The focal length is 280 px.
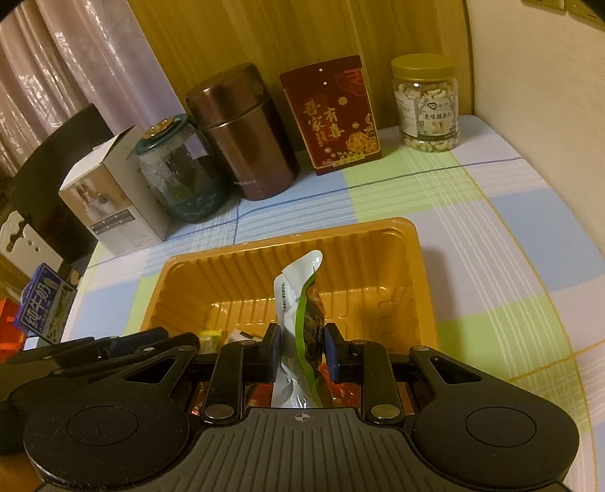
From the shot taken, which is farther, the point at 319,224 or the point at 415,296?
the point at 319,224

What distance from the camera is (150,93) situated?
3.363 ft

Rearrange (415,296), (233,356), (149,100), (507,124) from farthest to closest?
(149,100) > (507,124) > (415,296) > (233,356)

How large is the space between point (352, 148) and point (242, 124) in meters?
0.161

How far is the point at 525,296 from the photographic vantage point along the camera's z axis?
215mm

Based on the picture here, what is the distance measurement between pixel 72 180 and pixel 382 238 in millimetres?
460

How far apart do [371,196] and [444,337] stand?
0.685 feet

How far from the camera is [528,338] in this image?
19.1cm

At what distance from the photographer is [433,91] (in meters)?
0.305

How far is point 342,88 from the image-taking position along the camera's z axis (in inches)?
12.41

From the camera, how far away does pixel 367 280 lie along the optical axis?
274 millimetres

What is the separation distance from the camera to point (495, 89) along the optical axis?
323 millimetres

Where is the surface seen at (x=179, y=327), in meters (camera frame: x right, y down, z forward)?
(-0.138, 0.074, 0.291)

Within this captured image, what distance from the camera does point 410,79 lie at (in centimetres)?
30.7

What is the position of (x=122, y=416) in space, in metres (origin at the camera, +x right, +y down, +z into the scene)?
(-0.041, 0.035, 0.047)

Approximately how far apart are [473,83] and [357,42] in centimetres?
23.5

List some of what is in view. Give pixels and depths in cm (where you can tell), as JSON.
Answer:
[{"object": "milk carton", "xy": [42, 299]}, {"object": "tray", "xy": [378, 242], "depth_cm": 24.5}]

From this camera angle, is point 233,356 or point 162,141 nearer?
point 233,356
